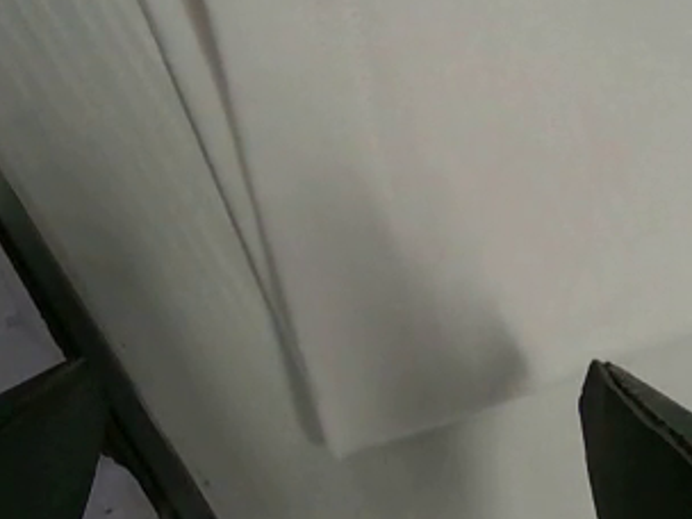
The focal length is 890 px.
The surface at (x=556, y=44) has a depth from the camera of 16.9 cm.
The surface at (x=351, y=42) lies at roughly 16.7 cm from the camera.
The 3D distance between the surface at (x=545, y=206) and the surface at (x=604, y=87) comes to 2.5 cm.
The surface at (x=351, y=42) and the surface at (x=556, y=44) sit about 3.9 cm from each other.
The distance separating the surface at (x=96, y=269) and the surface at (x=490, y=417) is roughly 8.6 cm.
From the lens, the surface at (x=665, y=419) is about 11.4 cm away.
